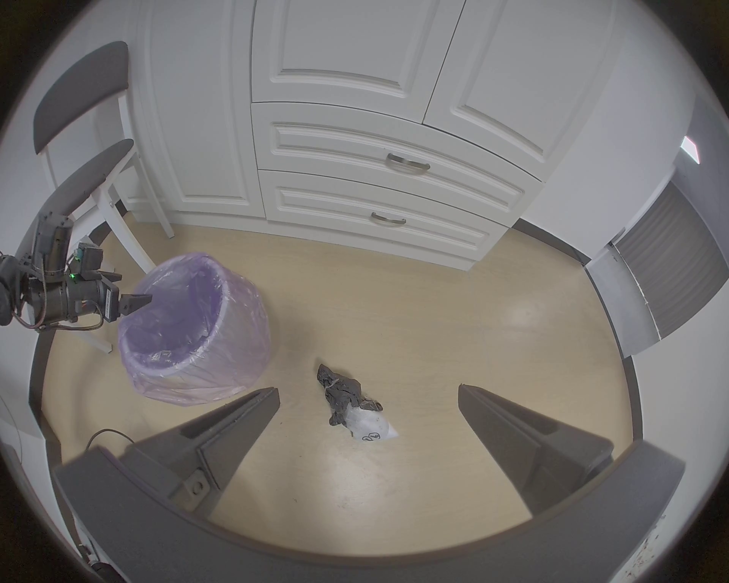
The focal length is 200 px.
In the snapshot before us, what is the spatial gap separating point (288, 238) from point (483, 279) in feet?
2.67

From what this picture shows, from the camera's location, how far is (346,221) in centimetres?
60.4

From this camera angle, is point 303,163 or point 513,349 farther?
point 513,349

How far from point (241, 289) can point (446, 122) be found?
1.799 ft

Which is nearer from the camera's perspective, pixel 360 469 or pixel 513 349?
pixel 360 469

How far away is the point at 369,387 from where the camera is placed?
47.0cm

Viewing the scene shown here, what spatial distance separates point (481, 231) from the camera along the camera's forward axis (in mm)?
576

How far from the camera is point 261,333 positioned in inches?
13.31

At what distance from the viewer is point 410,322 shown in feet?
1.96

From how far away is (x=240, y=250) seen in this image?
0.62m

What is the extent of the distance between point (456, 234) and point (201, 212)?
929mm

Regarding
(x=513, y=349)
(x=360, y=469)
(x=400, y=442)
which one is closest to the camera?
(x=360, y=469)

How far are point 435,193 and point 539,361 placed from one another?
751 mm

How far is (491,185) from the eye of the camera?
440 mm

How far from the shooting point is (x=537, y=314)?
0.73m

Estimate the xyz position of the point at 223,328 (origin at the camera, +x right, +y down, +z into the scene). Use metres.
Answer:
(-0.212, 0.055, 0.255)

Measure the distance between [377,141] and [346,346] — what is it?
0.52 metres

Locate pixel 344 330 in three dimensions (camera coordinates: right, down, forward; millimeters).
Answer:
(-56, 106, 543)

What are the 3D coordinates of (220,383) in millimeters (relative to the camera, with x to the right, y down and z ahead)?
(-226, 143, 249)

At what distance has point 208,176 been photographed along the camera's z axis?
0.46 meters

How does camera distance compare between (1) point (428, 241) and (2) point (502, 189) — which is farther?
(1) point (428, 241)

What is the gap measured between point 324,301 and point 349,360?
0.616 feet

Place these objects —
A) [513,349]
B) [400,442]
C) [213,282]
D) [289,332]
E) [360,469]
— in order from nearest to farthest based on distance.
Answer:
[213,282] → [360,469] → [400,442] → [289,332] → [513,349]
